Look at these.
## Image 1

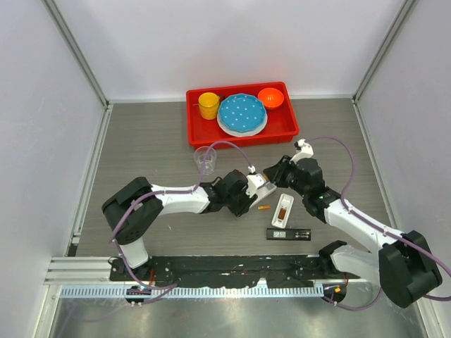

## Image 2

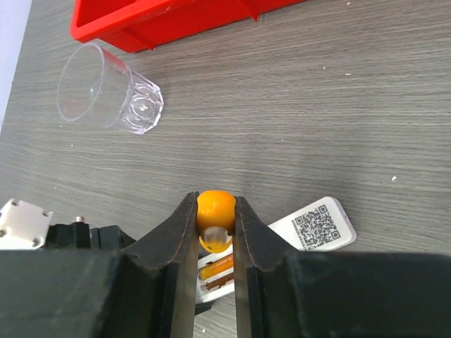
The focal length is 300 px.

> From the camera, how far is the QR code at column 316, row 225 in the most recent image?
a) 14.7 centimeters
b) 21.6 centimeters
b
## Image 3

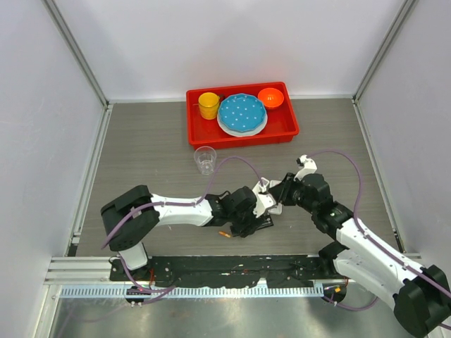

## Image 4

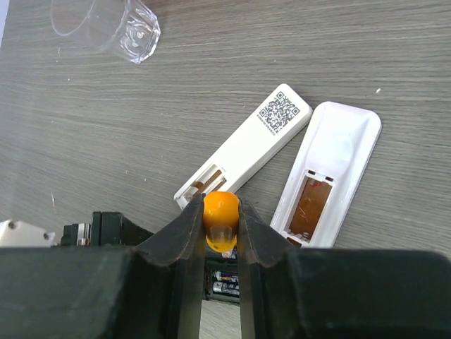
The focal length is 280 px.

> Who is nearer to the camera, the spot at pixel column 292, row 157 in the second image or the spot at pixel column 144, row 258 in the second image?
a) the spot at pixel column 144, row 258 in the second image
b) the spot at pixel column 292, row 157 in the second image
a
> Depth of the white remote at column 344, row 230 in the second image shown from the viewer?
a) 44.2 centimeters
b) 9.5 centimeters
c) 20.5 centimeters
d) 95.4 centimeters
c
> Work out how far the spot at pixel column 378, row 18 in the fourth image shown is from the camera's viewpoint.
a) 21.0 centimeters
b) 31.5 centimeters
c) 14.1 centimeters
a
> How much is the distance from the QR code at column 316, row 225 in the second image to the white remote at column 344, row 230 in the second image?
1.9 centimeters
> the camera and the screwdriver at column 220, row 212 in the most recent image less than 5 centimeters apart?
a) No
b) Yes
a
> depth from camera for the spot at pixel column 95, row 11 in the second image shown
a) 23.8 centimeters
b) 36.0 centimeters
b
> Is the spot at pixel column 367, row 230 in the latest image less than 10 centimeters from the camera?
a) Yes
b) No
b
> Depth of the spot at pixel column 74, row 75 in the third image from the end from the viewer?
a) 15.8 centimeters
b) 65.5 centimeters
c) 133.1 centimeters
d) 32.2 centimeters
d
